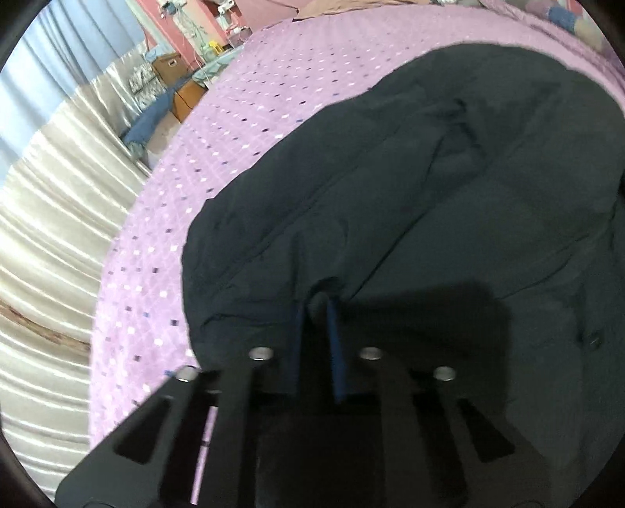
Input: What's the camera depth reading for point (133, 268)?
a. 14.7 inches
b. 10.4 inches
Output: b.
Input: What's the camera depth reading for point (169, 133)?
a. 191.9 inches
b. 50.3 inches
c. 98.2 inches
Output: b.
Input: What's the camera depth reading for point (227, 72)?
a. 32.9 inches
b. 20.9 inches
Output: b.
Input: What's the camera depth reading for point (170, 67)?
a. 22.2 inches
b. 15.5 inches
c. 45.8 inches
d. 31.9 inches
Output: c.
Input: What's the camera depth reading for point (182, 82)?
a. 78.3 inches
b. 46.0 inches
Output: b.
